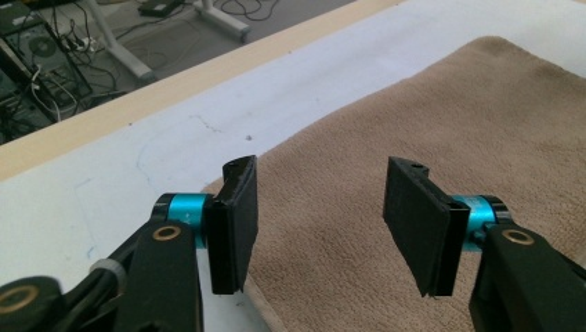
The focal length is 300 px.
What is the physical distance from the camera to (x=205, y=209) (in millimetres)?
76

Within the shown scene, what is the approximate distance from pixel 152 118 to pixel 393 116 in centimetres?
22.9

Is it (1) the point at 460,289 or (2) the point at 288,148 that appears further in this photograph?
(2) the point at 288,148

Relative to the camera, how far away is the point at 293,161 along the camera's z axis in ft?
0.706

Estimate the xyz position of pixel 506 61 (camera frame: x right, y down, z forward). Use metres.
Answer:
(0.210, -0.103, 0.294)

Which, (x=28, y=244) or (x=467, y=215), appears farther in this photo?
(x=28, y=244)

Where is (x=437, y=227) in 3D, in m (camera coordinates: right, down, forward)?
(0.035, 0.015, 0.073)

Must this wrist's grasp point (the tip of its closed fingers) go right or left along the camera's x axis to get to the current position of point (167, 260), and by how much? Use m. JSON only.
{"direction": "left", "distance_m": 0.034}

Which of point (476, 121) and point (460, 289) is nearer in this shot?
point (460, 289)

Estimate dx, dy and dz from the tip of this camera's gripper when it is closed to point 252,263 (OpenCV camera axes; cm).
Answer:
(-3.3, 4.9, 6.0)

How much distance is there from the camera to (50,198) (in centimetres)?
24.1

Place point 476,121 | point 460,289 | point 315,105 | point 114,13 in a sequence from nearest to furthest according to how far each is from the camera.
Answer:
point 460,289 → point 476,121 → point 315,105 → point 114,13

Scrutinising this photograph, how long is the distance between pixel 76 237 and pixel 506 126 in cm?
34.5

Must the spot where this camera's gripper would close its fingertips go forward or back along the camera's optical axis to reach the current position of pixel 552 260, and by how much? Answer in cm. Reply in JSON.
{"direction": "back", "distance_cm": 5.5}

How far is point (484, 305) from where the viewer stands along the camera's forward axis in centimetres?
6.9

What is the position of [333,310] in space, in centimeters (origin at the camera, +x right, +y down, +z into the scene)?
(2.1, 7.6, 15.8)

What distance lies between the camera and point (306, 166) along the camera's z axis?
0.213 meters

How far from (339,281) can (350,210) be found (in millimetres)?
46

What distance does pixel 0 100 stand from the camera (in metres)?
1.112

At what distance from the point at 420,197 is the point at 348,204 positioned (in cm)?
11.7

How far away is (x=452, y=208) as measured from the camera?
0.070m

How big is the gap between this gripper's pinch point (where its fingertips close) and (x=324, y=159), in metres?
0.105

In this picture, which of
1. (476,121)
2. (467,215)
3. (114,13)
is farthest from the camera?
(114,13)

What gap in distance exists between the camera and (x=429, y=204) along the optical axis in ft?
0.253

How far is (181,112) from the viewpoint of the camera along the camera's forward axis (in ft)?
0.997

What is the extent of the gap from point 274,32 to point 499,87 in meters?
1.576

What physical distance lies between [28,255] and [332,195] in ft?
0.716
